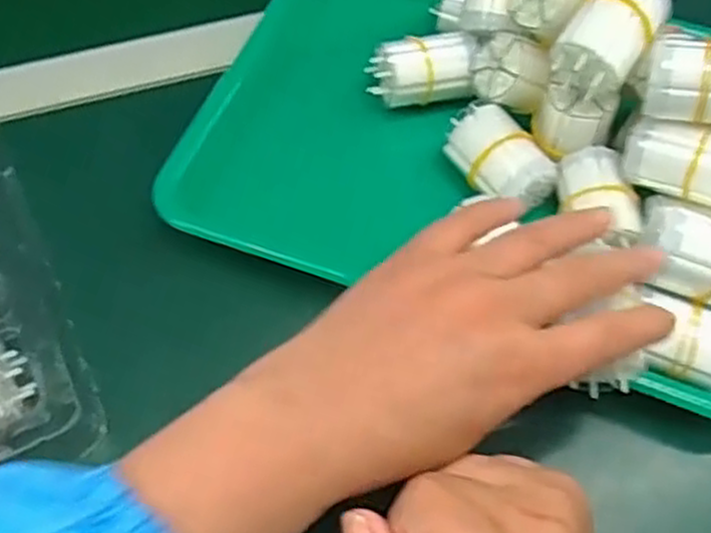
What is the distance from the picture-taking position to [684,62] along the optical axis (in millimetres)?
368

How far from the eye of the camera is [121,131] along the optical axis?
500mm

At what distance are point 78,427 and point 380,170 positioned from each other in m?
0.226

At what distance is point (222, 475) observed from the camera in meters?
0.264

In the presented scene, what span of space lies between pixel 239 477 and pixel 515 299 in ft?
0.397

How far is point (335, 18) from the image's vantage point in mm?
499

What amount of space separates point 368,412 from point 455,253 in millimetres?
74

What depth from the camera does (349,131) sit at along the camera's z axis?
0.479 m

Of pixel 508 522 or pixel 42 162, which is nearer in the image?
pixel 508 522

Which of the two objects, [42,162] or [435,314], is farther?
[42,162]

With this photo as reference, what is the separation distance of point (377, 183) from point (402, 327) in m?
0.203

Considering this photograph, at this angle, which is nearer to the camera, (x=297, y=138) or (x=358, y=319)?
(x=358, y=319)

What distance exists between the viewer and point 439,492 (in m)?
0.272

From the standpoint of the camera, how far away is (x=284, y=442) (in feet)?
0.883

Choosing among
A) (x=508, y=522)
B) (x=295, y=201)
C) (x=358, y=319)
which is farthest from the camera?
(x=295, y=201)

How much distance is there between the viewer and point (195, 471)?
0.266m

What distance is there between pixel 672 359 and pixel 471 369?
5.39 inches

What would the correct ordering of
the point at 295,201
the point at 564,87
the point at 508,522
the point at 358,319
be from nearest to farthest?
the point at 508,522 < the point at 358,319 < the point at 564,87 < the point at 295,201

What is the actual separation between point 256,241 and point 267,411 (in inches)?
7.58

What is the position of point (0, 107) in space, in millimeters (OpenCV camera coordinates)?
(-219, -98, 488)

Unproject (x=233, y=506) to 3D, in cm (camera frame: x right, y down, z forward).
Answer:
(-4.1, 8.0, 26.3)

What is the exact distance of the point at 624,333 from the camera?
11.93 inches

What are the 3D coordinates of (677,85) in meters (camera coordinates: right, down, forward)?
(0.153, -0.086, 0.370)
